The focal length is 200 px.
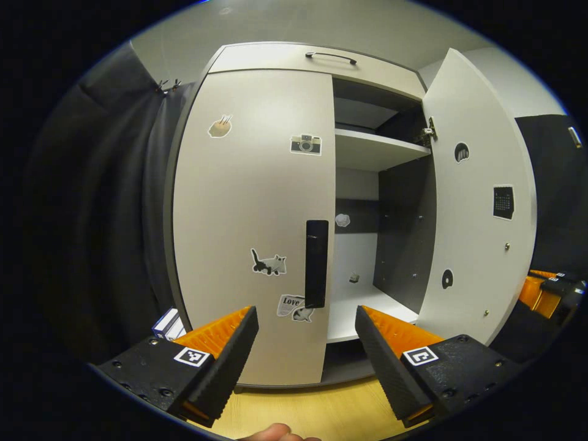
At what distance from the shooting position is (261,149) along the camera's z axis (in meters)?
0.265

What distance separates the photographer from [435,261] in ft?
1.044

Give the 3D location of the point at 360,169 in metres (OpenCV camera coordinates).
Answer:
(0.201, -0.179, 0.556)

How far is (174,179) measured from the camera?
0.250 m

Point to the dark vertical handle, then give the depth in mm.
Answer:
(316, 263), 245 mm

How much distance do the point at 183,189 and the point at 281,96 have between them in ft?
0.747

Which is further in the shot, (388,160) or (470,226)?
(388,160)

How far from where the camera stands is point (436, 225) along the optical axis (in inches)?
12.74

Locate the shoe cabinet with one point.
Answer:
(282,58)

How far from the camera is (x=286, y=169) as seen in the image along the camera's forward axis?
0.883 feet

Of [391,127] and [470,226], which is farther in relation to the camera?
[391,127]

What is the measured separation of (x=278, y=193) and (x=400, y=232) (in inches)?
14.51

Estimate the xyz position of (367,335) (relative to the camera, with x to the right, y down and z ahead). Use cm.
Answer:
(4.8, 8.8, 10.3)

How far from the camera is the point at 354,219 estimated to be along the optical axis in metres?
0.583

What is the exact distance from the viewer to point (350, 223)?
58.4 centimetres

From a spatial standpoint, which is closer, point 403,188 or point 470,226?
point 470,226

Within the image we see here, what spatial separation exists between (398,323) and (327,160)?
0.824ft

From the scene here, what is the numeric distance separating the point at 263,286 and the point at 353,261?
1.316ft

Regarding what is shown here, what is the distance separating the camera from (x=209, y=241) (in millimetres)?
262
